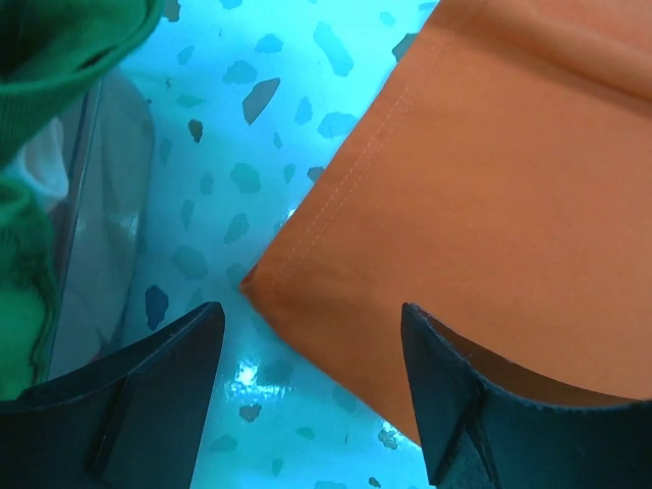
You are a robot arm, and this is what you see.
How far away from the viewer does the point at (x=330, y=356) sit, in centimeters? Round it. Estimated at 19 cm.
If I'm looking through this camera, how far away is the point at (x=592, y=130), in centimeters? Round it. Estimated at 19 cm.
When you look at this picture and think about how far things are from the camera, which would you say is nearer, the point at (x=110, y=103) or the point at (x=511, y=215)? The point at (x=110, y=103) is closer to the camera.
Give the depth of the point at (x=514, y=383) relative to the camera. I need it in centimeters. Round it. 8 cm from the camera.
